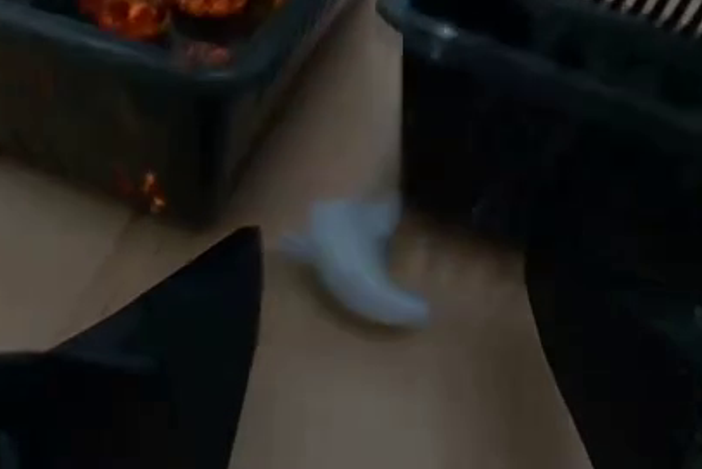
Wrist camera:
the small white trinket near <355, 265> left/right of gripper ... Left
